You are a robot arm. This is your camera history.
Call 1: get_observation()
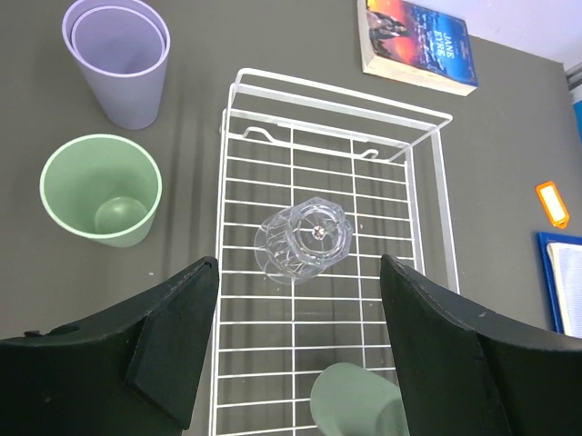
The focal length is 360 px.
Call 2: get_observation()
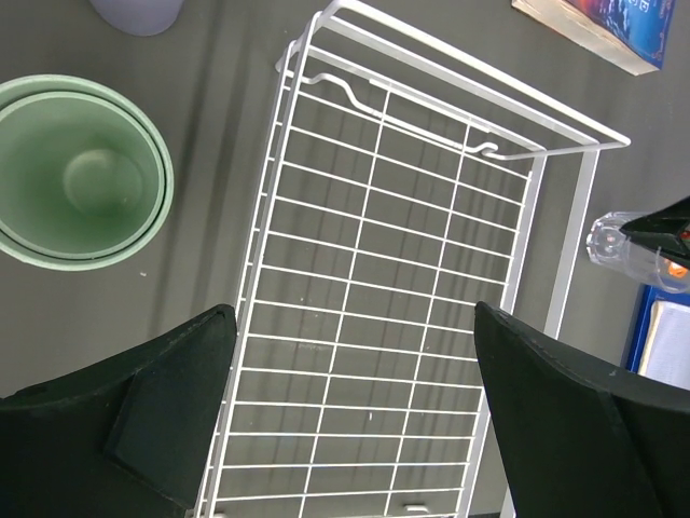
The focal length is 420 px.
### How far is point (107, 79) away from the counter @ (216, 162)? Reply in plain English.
approx 92mm

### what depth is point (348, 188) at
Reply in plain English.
Maybe 380mm.

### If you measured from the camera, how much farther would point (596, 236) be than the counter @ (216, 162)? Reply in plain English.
Approximately 156mm.

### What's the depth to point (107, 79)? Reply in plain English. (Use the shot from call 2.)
297mm or so.

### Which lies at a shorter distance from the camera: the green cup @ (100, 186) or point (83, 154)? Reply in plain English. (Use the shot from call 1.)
That's point (83, 154).

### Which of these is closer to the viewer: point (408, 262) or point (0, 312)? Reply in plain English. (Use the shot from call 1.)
I'd say point (0, 312).

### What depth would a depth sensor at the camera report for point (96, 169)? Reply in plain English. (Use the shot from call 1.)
That's 336mm.

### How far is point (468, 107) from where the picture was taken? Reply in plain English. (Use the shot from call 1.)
Its depth is about 625mm.

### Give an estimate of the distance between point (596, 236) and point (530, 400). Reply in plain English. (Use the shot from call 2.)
Approximately 464mm.

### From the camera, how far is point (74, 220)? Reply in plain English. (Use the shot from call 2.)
Its depth is about 285mm.

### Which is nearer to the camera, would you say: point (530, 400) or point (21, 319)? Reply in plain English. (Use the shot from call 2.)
Point (530, 400), I think.

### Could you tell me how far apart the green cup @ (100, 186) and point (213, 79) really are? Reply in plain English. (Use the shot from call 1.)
The distance is about 209mm.

